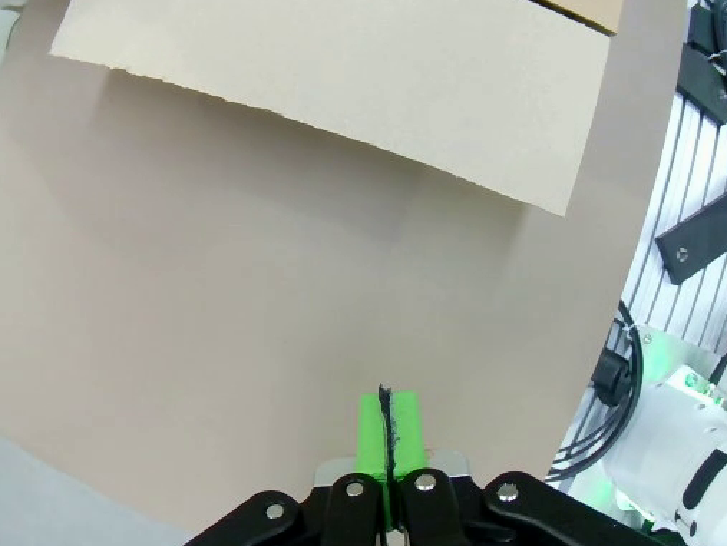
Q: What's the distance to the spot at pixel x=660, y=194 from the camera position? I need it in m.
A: Approximately 0.530 meters.
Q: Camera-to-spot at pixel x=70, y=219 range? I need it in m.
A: Approximately 0.391 meters.
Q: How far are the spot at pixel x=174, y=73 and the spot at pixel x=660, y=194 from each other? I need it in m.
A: Approximately 0.521 meters.
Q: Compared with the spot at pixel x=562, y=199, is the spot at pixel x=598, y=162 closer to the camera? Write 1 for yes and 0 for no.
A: 0
